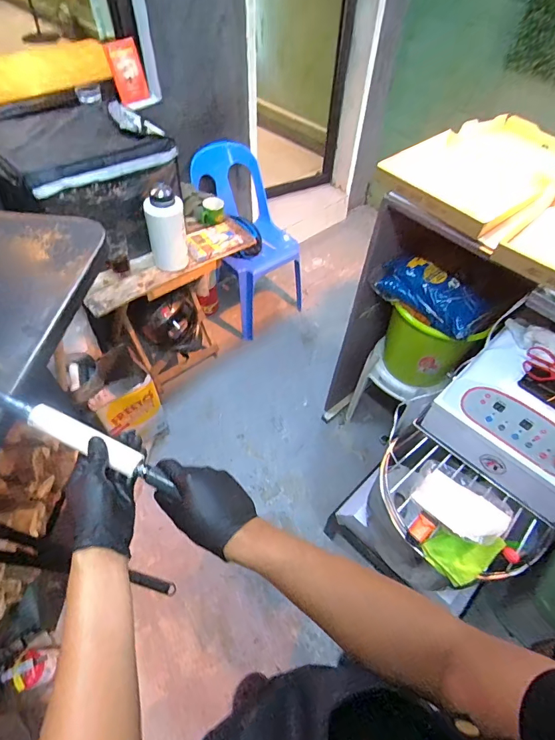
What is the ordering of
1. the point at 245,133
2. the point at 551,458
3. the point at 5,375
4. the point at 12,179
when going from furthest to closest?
the point at 245,133 > the point at 12,179 > the point at 551,458 > the point at 5,375

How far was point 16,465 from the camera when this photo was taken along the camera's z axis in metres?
1.11

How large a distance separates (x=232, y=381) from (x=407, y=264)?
109.6 centimetres

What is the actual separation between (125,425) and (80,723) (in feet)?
4.17

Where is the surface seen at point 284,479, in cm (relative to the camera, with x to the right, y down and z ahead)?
(3.2, 47.5, 169.7)

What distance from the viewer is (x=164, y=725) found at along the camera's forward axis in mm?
1195

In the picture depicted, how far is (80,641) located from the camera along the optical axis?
376 mm

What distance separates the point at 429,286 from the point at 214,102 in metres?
1.30

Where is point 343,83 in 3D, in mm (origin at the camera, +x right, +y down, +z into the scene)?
(385, -1672, 2368)

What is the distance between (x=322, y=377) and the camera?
1997 mm

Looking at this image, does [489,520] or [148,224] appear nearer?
[489,520]

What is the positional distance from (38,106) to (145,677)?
2.00 meters

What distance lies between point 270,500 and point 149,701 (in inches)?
29.77

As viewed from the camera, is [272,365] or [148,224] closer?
[148,224]

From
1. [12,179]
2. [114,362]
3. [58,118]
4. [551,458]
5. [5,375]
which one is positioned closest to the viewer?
[5,375]

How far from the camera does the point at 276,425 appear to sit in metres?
1.86

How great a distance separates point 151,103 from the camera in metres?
1.59

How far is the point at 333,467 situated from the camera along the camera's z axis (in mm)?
1745

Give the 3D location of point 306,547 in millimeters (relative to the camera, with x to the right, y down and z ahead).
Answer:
(32, 202, 442)

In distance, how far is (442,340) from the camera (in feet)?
3.95

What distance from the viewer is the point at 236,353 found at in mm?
2057

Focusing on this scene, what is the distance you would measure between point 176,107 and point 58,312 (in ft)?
4.66
